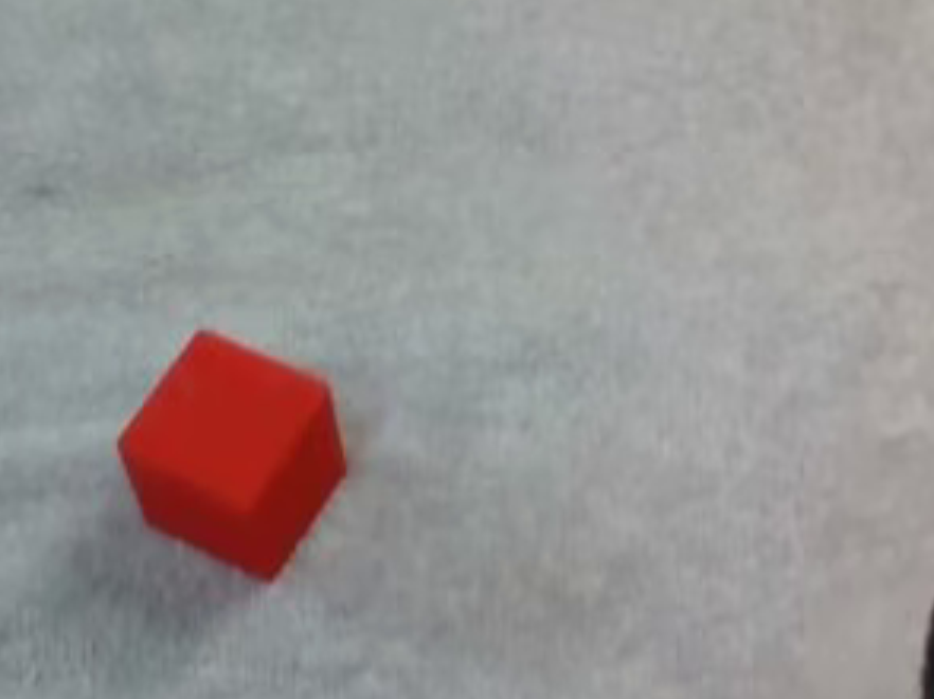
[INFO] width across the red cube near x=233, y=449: 51 millimetres.
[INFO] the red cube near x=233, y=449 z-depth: 463 millimetres.
